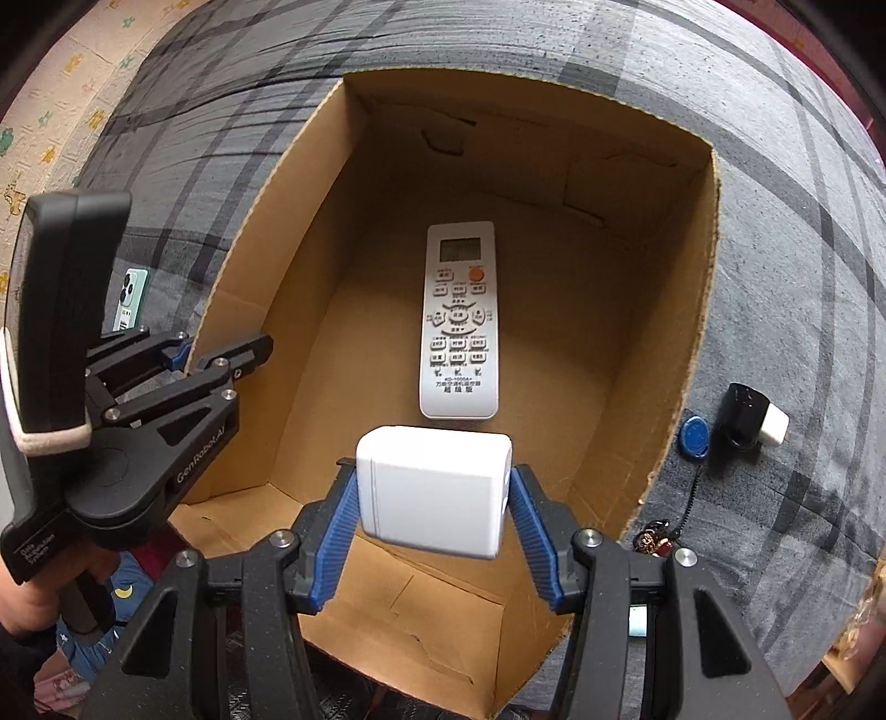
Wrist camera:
Prompt: Taking the camera as the origin, where is the white remote control? Express it as x, y, z in millimeters along x right, y up, z backward.
Response: [14, 34, -205]

